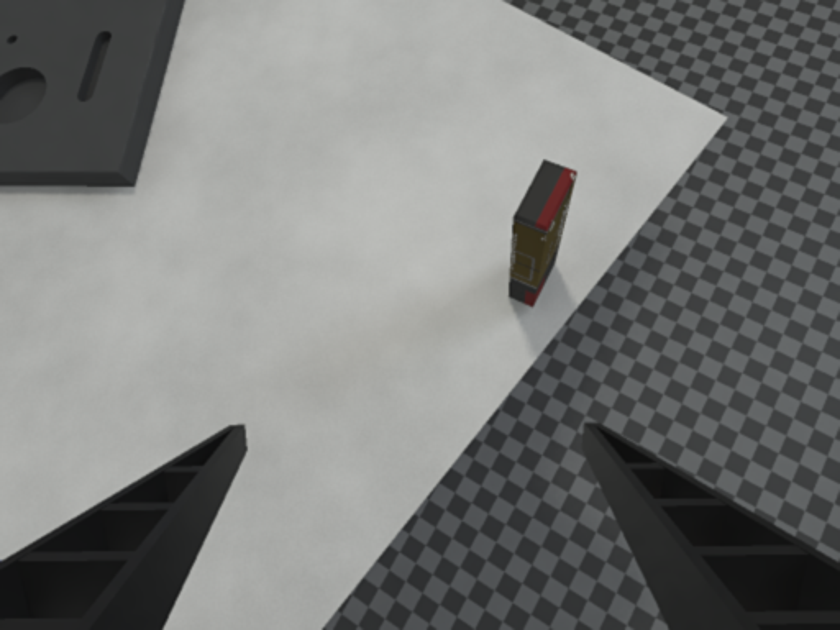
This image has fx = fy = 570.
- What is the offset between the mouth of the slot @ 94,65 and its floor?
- 0.5 centimeters.
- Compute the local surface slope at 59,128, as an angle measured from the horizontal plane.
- 0°.
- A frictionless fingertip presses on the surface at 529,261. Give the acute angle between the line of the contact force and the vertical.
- 90°.
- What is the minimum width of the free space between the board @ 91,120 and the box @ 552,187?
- 16.8 centimeters.
